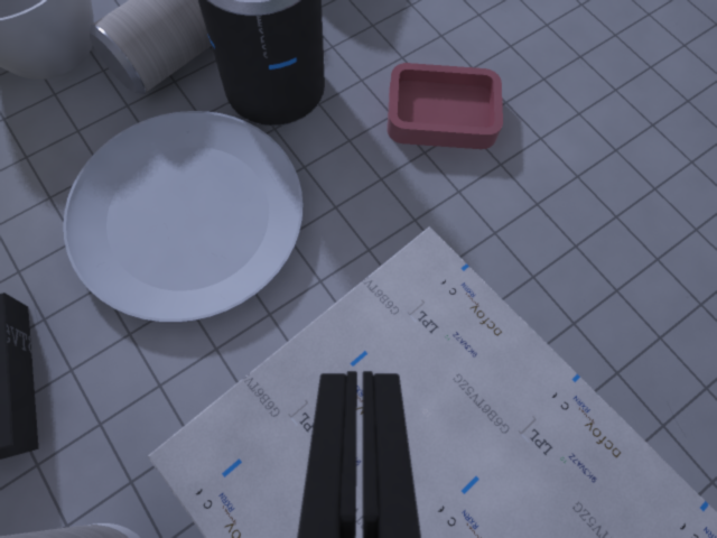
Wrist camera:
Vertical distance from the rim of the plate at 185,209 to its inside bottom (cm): 1.0 centimeters
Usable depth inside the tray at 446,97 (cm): 1.2 centimeters
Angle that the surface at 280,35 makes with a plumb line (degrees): 0°
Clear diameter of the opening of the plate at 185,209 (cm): 15.1 centimeters
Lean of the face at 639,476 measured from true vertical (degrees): 90°
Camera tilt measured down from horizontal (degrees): 68°
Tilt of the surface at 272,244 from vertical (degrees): 70°
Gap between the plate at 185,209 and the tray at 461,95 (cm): 7.5 centimeters
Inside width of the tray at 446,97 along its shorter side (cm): 4.6 centimeters
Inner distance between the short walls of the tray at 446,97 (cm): 6.8 centimeters
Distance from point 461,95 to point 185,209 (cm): 21.5 centimeters
